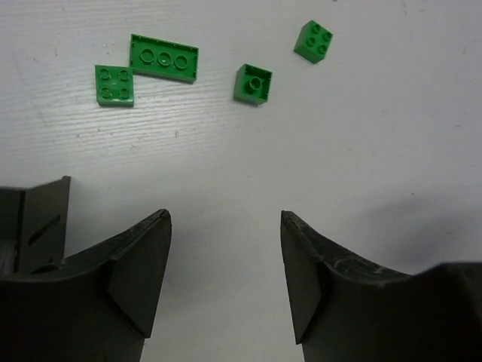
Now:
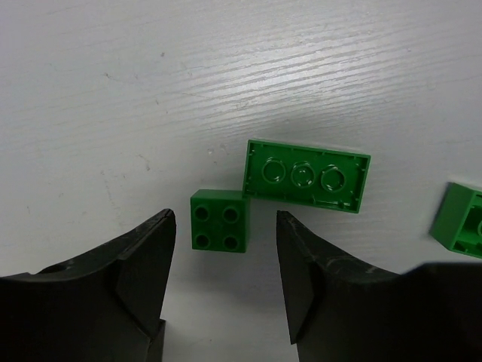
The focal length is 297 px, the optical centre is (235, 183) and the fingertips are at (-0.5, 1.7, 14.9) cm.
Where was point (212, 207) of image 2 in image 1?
[111, 69]
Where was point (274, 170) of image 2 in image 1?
[147, 55]
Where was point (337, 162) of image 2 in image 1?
[182, 51]
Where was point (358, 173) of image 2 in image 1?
[193, 58]
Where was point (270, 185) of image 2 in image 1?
[145, 64]
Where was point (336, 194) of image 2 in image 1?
[183, 70]
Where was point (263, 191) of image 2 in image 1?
[141, 68]
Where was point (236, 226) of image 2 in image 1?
[127, 82]
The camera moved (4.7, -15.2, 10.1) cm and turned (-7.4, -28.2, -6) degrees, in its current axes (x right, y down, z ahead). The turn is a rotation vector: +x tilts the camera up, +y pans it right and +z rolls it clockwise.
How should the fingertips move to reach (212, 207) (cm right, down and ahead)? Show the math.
In image 1: (111, 69)
Lens distortion: small
With the camera's turn undone = (111, 69) rotated by (7.4, 28.2, 6) degrees = (275, 27)
Disparity in y = 27 - 207 = -180 px
Pixels from centre = 27 - 183 = -156 px
Depth = (focal length · move down - pixels from centre · move ahead) / disparity = (297 · (-15.2) - (-156) · 10.1) / (-180) = (-4514.4 - (-1575.6)) / (-180) = -2938.8 / (-180) = 16.3 cm
Right of the camera = (x - centre x) · depth / focal length = (212 - 235) · 16.3 / 297 = -1.3 cm
Down from the camera = (y - centre y) · depth / focal length = (207 - 183) · 16.3 / 297 = 1.3 cm
Offset = (right, down, depth) - fingertips = (-1.3, 1.3, 16.3) - (-0.5, 1.7, 14.9) = (-0.8, -0.4, 1.4) cm
Would closing now pinch that exact spot? maybe
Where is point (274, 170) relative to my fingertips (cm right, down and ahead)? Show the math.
In image 1: (147, 55)
Lens distortion: small
With the camera's turn undone = (147, 55) rotated by (7.4, 28.2, 6) degrees = (313, 7)
Disparity in y = 7 - 170 = -163 px
Pixels from centre = 7 - 183 = -176 px
Depth = (focal length · move down - pixels from centre · move ahead) / disparity = (297 · (-15.2) - (-176) · 10.1) / (-163) = (-4514.4 - (-1777.6)) / (-163) = -2736.8 / (-163) = 16.8 cm
Right of the camera = (x - centre x) · depth / focal length = (274 - 235) · 16.8 / 297 = 2.2 cm
Down from the camera = (y - centre y) · depth / focal length = (170 - 183) · 16.8 / 297 = -0.7 cm
Offset = (right, down, depth) - fingertips = (2.2, -0.7, 16.8) - (-0.5, 1.7, 14.9) = (2.7, -2.4, 1.9) cm
Would closing now pinch that exact spot? no
